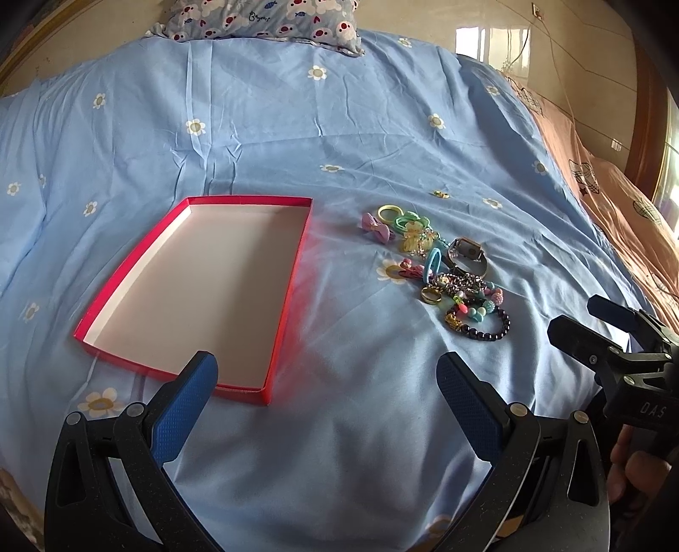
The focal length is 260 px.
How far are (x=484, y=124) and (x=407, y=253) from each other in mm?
609

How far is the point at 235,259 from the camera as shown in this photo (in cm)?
29.8

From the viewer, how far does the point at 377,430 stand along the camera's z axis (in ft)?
0.489

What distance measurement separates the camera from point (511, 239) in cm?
33.5

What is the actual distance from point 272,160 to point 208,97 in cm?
24.0

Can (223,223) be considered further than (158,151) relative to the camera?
No

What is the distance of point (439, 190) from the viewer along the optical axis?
0.457 metres

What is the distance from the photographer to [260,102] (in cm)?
50.0

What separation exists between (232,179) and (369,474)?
1.687ft

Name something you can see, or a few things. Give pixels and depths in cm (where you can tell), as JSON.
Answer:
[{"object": "watch", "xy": [467, 255], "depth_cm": 30.6}, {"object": "dark bead bracelet", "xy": [484, 325]}, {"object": "shallow red box", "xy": [297, 263]}, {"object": "peach blanket", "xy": [615, 204]}, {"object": "gold ring", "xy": [432, 294]}, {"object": "purple bow", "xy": [376, 226], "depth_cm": 32.1}]

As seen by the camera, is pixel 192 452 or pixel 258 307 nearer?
pixel 192 452

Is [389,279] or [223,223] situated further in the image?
[223,223]

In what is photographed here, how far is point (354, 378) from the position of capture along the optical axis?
180mm

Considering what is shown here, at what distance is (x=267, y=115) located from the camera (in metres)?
0.511

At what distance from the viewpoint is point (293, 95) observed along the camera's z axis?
51.1 centimetres

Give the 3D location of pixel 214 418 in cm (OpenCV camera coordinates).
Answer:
(-8.2, 10.1, 16.0)

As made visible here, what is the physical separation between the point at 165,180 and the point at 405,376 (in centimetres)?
58.0

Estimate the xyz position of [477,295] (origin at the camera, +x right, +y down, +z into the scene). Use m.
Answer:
(0.160, 0.017, 0.247)
